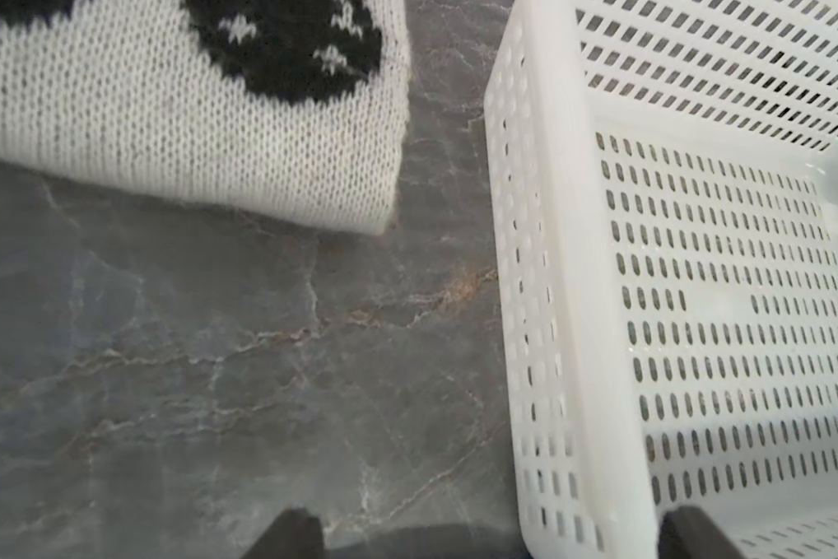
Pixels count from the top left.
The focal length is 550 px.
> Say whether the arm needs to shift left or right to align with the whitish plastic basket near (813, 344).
right
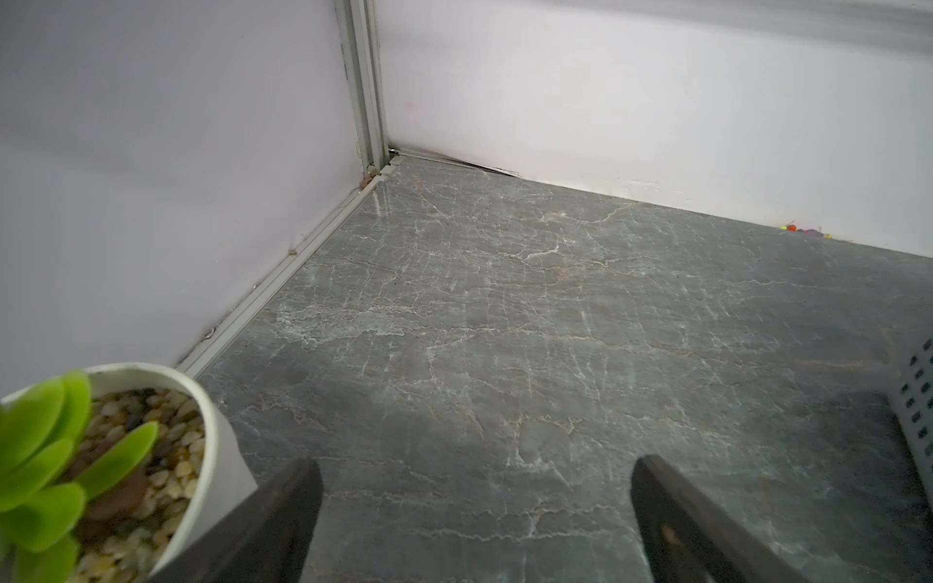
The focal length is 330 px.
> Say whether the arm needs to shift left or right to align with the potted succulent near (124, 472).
left
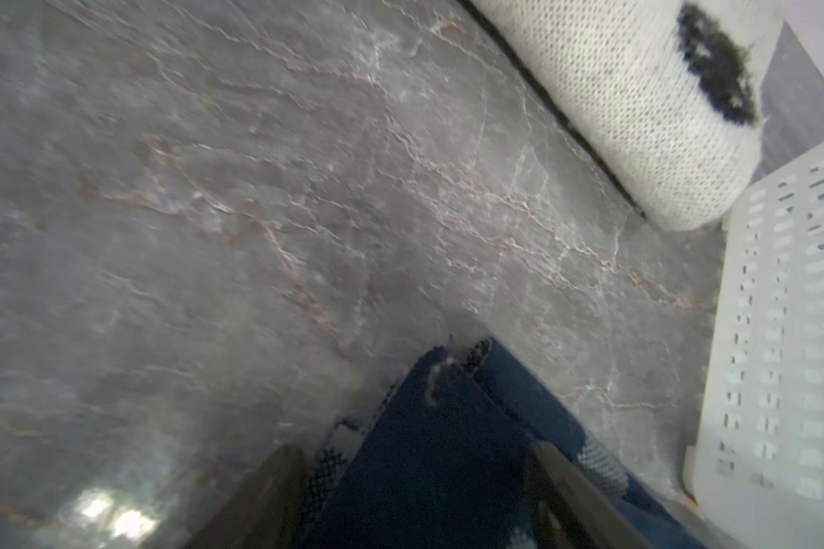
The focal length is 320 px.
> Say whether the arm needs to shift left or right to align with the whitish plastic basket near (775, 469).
right
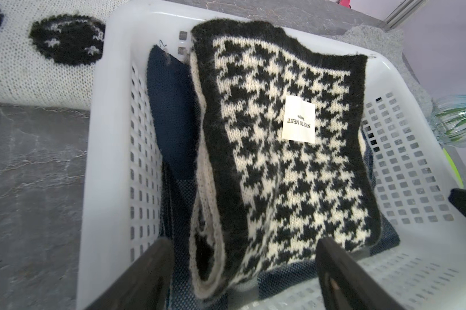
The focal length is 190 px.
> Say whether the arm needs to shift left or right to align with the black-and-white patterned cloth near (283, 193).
right
